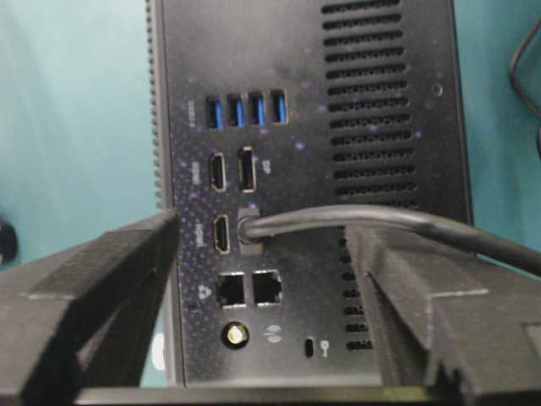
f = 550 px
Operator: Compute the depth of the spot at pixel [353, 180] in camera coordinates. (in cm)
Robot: 20.4 cm.
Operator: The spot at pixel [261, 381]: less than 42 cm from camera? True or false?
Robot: True.
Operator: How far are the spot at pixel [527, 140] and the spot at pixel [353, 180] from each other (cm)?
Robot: 22.9 cm.
